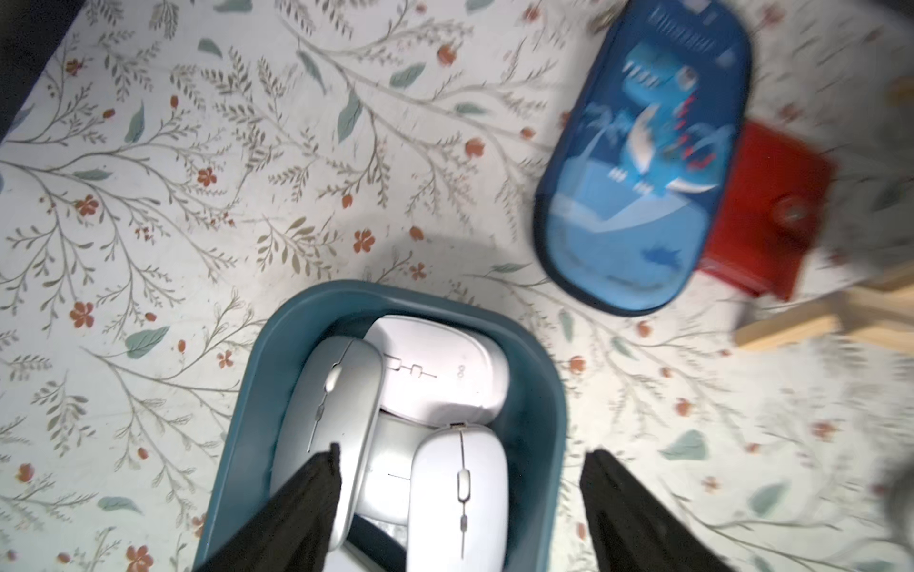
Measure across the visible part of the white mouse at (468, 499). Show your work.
Real size ≈ 5.3 cm
Edges: (410, 497), (508, 501)
Apparent size = √((508 - 410)² + (501 - 497)²) = 98 px
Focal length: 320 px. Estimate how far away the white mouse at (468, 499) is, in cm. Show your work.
Distance = focal length · real size / apparent size = 320 · 5.3 / 98 = 17.3 cm
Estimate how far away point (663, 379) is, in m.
0.223
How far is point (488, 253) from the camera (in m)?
0.233
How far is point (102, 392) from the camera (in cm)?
22.4
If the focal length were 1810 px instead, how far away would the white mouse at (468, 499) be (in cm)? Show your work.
Distance = focal length · real size / apparent size = 1810 · 5.3 / 98 = 97.9 cm
